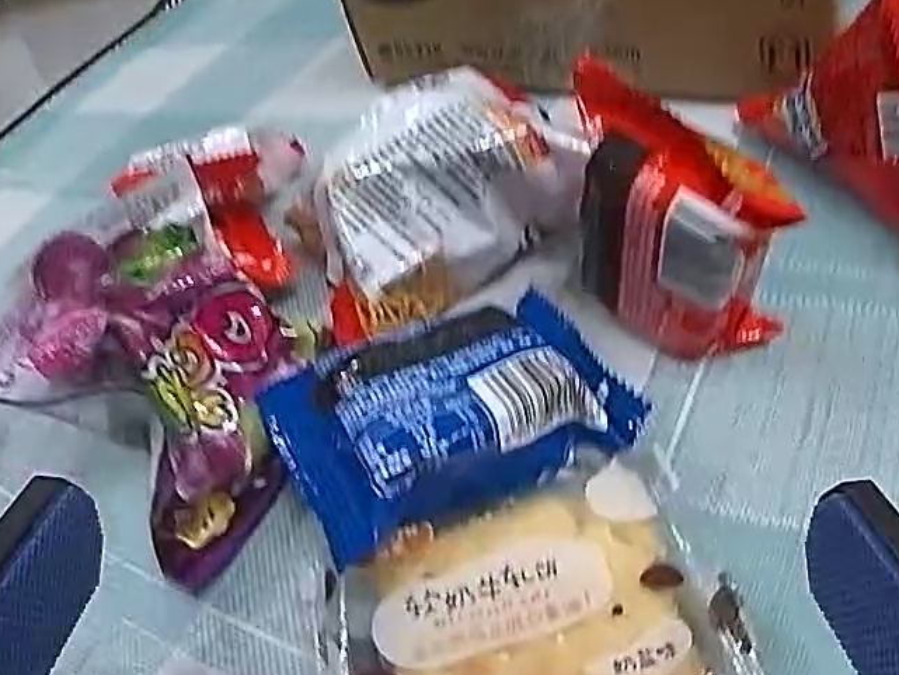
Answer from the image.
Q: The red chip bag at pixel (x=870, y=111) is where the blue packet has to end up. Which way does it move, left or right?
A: right
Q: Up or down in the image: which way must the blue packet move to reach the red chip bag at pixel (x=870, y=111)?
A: up
